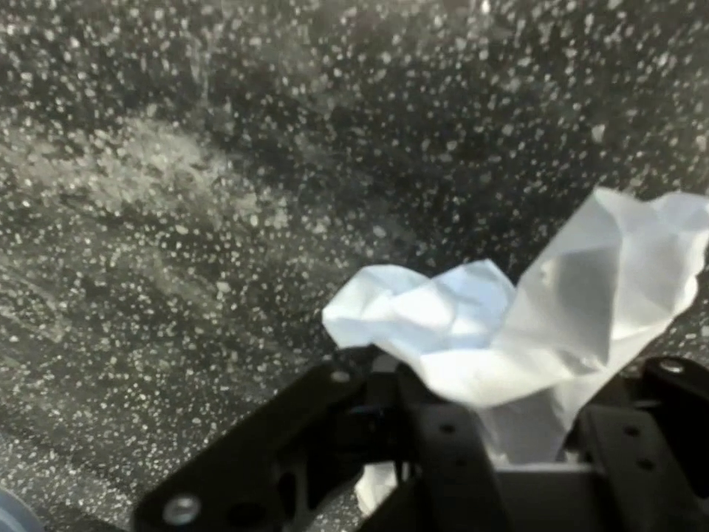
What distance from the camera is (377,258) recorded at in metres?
0.17

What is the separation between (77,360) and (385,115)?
15.0 cm

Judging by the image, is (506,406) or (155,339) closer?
(506,406)

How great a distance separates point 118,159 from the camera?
0.550 feet

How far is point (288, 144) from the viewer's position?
15.7 cm

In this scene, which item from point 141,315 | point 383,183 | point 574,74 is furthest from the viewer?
point 141,315

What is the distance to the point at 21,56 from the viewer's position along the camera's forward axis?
6.20 inches

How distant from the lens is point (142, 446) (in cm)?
22.3

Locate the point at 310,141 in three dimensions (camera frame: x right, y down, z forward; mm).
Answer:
(-13, -36, 156)

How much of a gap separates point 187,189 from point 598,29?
0.399 ft

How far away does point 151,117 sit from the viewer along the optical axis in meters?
0.16

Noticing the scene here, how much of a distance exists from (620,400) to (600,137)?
6.9 cm

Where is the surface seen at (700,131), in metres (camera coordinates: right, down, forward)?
(0.088, -0.034, 0.138)

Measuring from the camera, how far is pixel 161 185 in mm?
169

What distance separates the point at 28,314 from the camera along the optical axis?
200mm

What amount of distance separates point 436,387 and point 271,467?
41mm

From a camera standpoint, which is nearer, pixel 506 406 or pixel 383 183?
pixel 506 406

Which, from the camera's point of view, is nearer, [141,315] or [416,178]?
[416,178]

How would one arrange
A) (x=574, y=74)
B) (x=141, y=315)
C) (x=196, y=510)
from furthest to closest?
(x=141, y=315)
(x=574, y=74)
(x=196, y=510)

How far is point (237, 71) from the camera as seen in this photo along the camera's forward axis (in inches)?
5.92

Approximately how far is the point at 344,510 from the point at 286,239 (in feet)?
0.39

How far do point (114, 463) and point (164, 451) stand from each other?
0.087 ft

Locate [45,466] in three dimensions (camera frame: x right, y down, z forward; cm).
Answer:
(-13.6, 8.8, 23.7)
